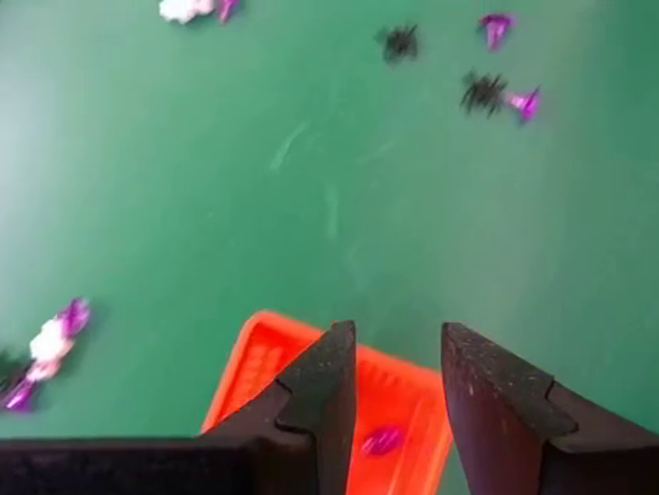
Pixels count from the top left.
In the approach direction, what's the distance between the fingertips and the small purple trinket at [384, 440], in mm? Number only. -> 120
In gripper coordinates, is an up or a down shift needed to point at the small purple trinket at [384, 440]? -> down
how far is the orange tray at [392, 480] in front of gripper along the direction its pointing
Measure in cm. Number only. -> 10.9
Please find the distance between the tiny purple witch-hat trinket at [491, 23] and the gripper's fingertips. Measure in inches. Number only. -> 11.4
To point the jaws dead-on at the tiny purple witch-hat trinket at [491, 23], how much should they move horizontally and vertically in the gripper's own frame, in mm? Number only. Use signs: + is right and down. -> 82, -102
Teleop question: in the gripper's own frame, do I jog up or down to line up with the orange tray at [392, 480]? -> down
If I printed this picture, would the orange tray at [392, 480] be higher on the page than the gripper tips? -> no
